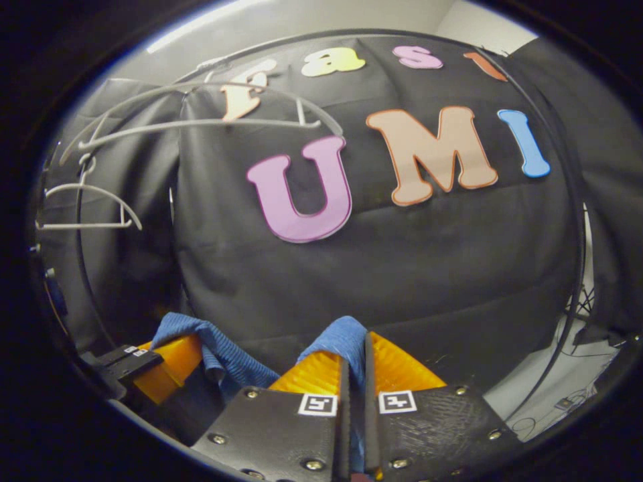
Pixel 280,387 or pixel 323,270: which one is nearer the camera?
pixel 280,387
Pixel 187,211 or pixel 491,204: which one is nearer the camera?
pixel 491,204
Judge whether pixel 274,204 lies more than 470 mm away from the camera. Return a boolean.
true
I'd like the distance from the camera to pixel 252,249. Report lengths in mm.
626 mm
